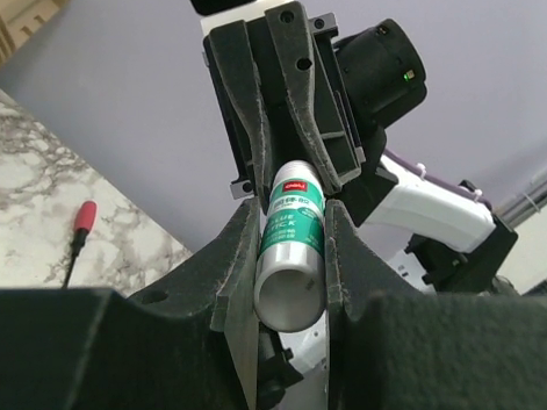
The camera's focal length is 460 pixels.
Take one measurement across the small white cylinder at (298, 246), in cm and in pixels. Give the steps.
Physical size ≈ 1.4 cm
Opposite edges: (261, 246), (323, 246)
Apparent size = 323 − 261 = 62 px
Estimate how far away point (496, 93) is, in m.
0.78
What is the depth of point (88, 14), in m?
0.70
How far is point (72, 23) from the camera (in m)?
0.71
